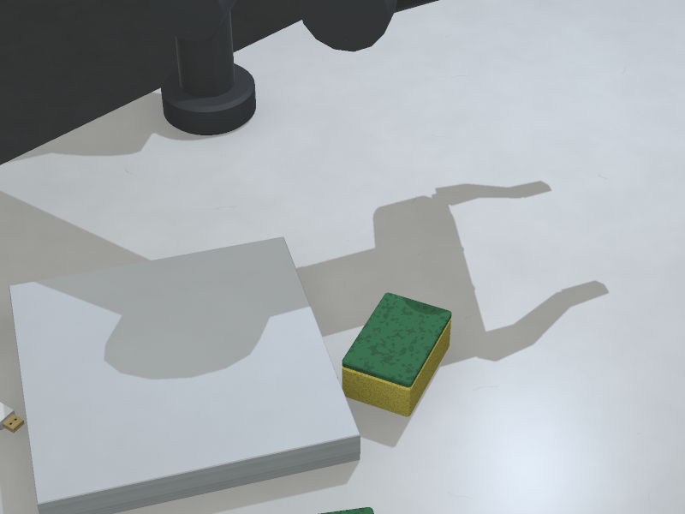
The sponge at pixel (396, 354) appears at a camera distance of 1037 mm.
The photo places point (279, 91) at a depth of 1396 mm.
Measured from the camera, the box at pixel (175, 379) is 1032 mm away.
